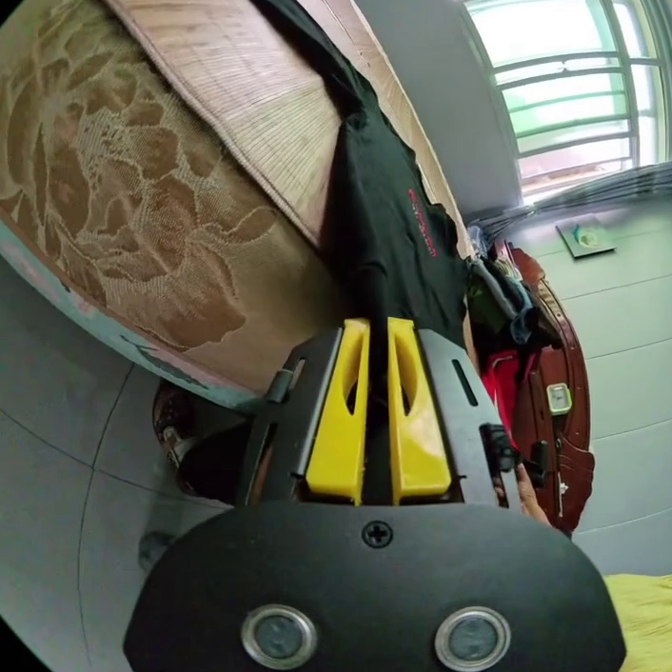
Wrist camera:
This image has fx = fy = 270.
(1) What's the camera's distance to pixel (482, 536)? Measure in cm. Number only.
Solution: 4.3
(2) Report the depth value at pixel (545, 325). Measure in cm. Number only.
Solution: 121.5
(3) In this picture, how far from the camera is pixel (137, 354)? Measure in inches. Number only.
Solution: 12.4
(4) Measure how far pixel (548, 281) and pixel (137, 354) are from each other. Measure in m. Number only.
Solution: 2.974
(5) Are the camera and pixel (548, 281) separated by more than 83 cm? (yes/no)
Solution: yes
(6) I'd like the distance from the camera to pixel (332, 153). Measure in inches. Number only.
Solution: 13.7
